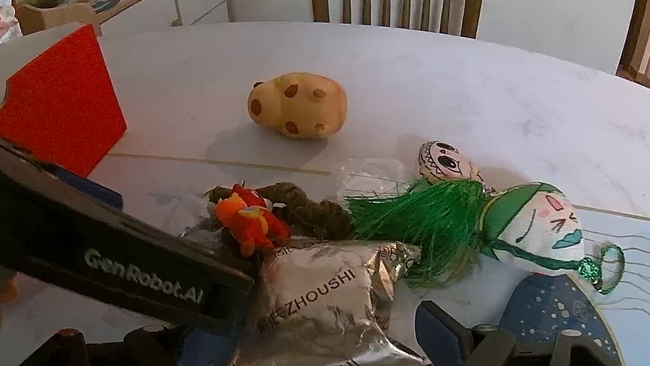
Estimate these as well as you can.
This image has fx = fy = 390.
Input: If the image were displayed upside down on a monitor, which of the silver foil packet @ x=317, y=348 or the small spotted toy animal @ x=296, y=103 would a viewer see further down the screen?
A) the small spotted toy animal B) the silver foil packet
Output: A
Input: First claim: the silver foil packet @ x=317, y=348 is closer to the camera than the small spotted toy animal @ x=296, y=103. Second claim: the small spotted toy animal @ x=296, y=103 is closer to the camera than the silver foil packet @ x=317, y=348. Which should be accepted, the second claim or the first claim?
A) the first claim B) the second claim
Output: A
